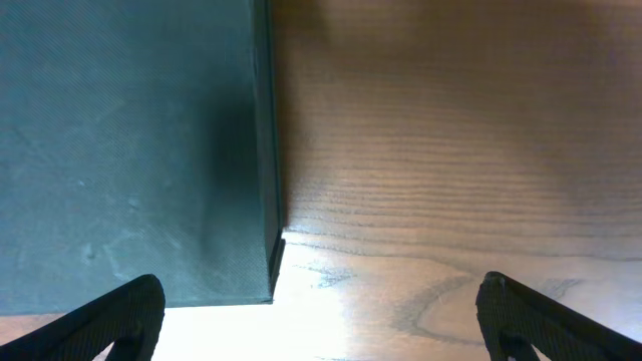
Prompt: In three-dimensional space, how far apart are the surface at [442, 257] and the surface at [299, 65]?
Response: 6.1 inches

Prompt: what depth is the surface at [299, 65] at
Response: 7.8 inches

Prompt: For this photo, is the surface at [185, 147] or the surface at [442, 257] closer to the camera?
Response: the surface at [185, 147]

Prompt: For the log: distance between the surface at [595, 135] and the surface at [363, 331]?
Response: 7.9 inches

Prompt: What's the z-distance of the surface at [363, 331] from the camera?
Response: 8.7 inches

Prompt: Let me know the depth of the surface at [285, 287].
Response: 8.5 inches

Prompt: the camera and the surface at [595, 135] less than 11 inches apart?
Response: yep

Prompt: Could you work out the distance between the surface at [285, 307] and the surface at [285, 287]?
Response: 0.6 inches

